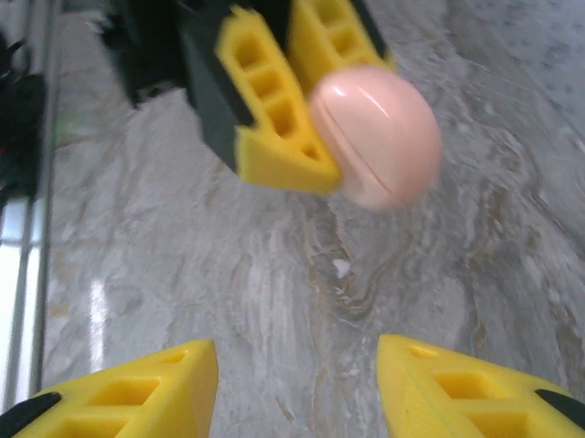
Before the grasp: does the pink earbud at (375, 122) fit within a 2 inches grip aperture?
Yep

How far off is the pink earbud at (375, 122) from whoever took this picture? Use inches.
Roughly 4.1 inches

